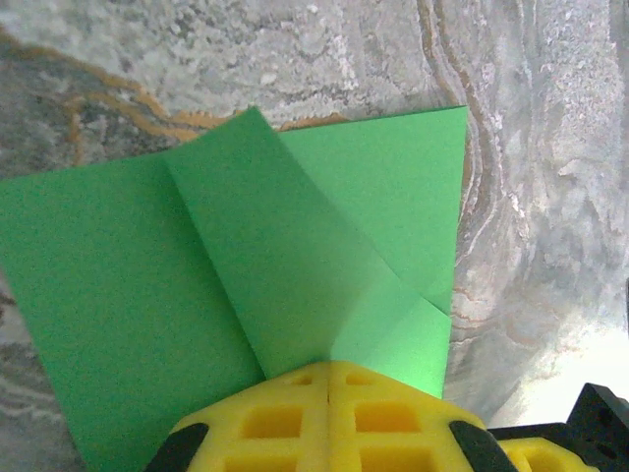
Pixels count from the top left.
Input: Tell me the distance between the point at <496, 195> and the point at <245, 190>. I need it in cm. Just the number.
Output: 9.1
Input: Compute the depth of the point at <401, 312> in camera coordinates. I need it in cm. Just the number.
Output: 10.5
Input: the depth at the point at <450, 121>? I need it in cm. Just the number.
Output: 9.9
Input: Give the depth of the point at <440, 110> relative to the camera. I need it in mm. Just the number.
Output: 96
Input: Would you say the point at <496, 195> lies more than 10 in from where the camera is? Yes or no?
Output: No.
